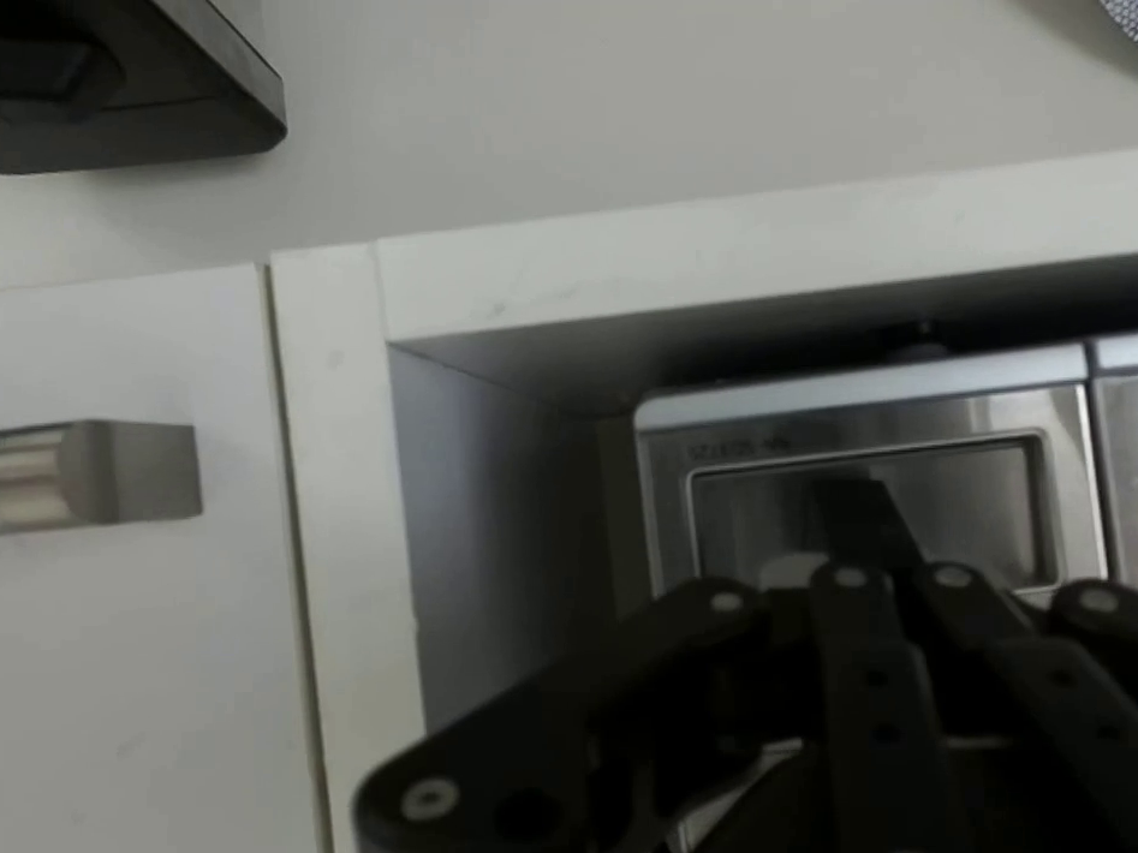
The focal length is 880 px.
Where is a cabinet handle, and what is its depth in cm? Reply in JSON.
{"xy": [85, 472], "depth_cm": 13.1}
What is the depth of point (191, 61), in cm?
39.9
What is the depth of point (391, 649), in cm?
15.9
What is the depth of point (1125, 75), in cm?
53.6
